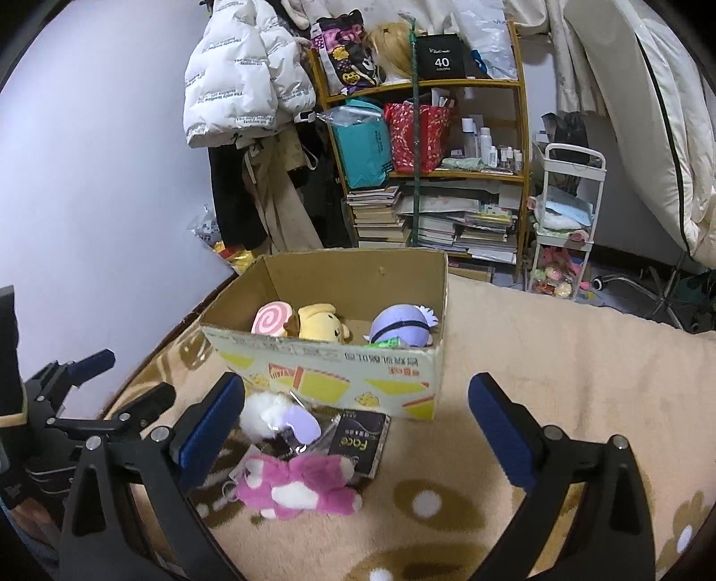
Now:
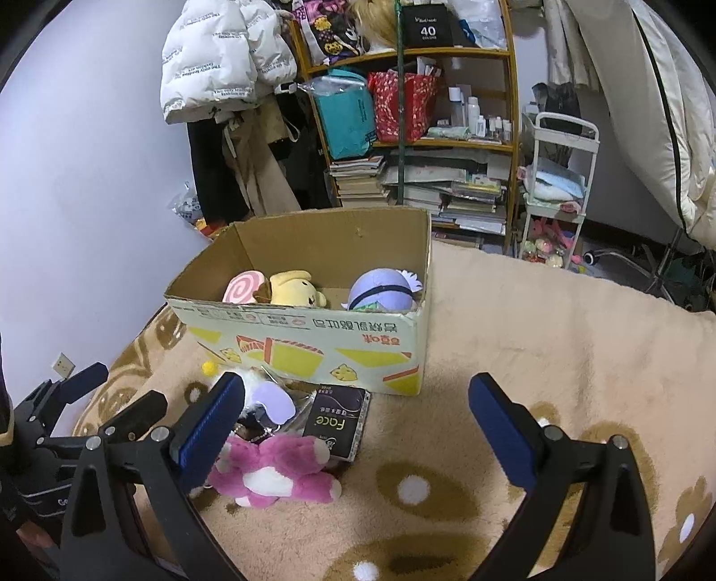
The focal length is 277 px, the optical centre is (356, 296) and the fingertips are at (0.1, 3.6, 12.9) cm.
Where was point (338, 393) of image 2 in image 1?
[361, 417]
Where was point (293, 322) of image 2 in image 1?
[326, 355]
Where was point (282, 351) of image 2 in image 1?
[311, 378]
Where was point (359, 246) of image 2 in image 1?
[381, 283]
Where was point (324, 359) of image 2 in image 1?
[350, 387]
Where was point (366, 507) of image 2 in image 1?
[383, 519]
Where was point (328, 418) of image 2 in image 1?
[352, 439]
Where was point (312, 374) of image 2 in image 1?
[337, 400]
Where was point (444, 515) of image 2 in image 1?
[453, 526]
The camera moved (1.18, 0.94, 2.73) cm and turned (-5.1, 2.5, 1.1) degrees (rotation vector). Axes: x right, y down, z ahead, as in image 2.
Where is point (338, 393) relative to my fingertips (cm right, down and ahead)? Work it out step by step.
In image 1: (361, 417)
Lens distortion: too large to triangulate
Estimated depth ~ 22.9 cm
Right of the camera ~ -1.6 cm
Down from the camera ~ 8.4 cm
Offset = (right, down, depth) - fingertips = (-1.6, 8.4, 22.9) - (0.1, 3.6, 12.9) = (-1.7, 4.8, 10.0) cm
Would closing now pinch that exact spot? no
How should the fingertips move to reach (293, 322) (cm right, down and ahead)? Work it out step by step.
In image 1: (326, 355)
Lens distortion: small
Corrected for the turn = (326, 355) rotated by (5.1, -2.5, -1.1) degrees = (315, 331)
Shift in x = 315 - 293 = 22 px
Pixels from centre = 315 - 356 = -41 px
Depth = (focal length * move right - pixels from centre * move ahead) / shift = (277 * 1.18 - (-41) * 2.73) / 22 = (326.86 - (-111.93)) / 22 = 438.79 / 22 = 19.9 cm
Right of the camera ~ -4.7 cm
Down from the camera ~ 1.9 cm
Offset = (right, down, depth) - fingertips = (-4.7, 1.9, 19.9) - (0.1, 3.6, 12.9) = (-4.8, -1.7, 7.0) cm
Would closing now pinch that exact spot? no
